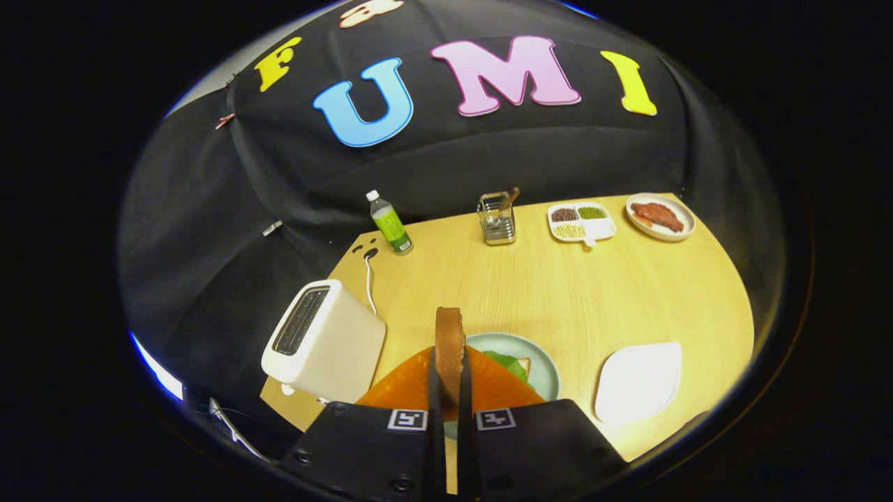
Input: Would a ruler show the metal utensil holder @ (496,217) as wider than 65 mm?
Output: Yes
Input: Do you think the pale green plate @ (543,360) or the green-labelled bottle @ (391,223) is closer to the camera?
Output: The pale green plate
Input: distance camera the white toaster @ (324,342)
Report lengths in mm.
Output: 259 mm
